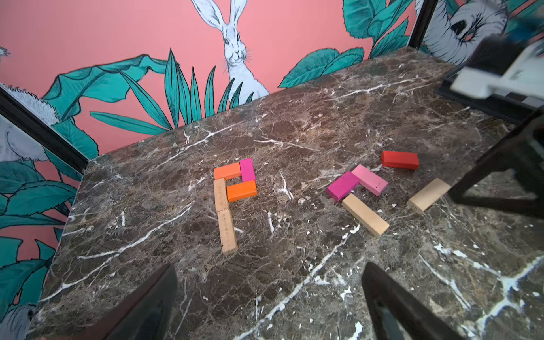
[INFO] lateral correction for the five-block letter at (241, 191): left
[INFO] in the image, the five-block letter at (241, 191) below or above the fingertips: above
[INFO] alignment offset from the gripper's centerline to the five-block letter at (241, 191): left: 0.053 m and down: 0.133 m
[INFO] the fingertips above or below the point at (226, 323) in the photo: above
